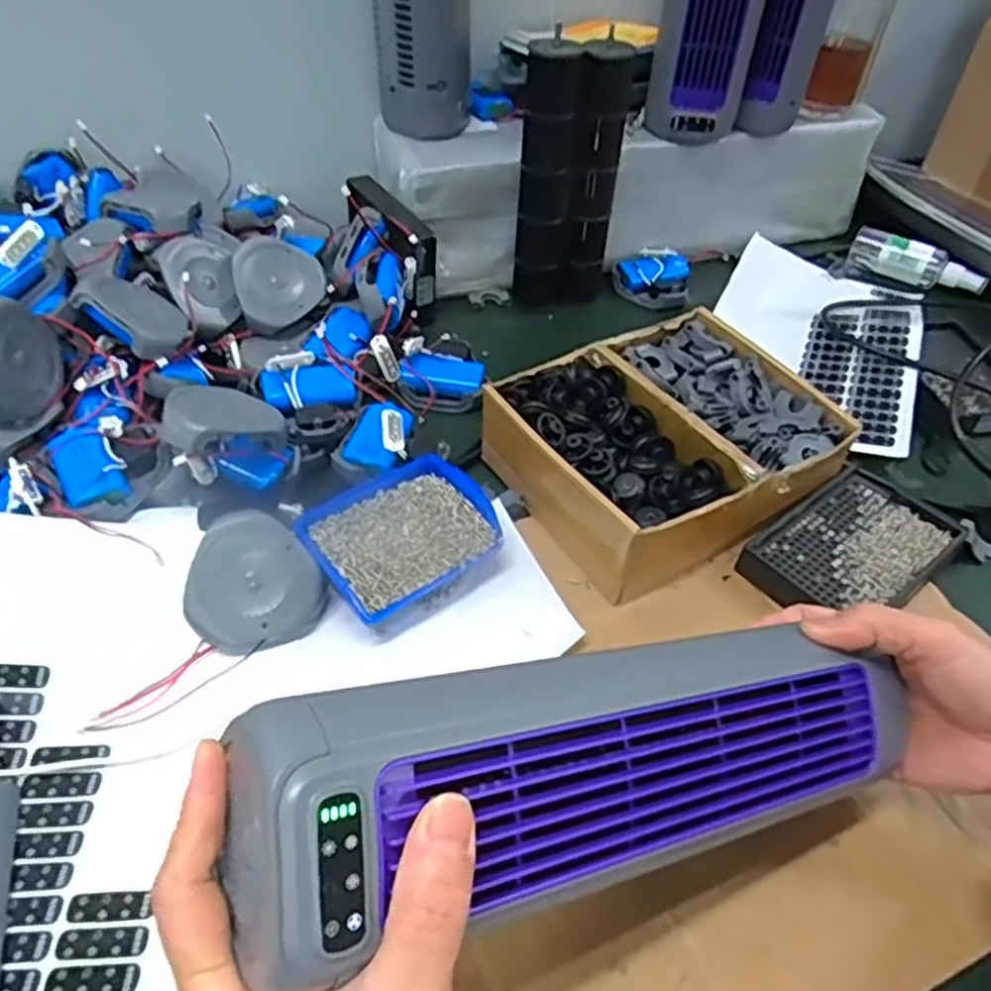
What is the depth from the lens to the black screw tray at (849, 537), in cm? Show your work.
Opposite edges: (745, 544), (962, 544)
Actual span parallel to the image plane ≈ 14.9 cm
Span in the image = 962 - 745 = 217 px
Focal length ≈ 750 px
Distance = focal length * actual span / span in the image = 750 * 14.9 / 217 = 51.5 cm
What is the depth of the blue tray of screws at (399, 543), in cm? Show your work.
Opposite edges: (331, 586), (482, 489)
Actual span parallel to the image plane ≈ 11.3 cm
Span in the image = sqrt((482 - 331)^2 + (586 - 489)^2) = 179 px
Distance = focal length * actual span / span in the image = 750 * 11.3 / 179 = 47.3 cm
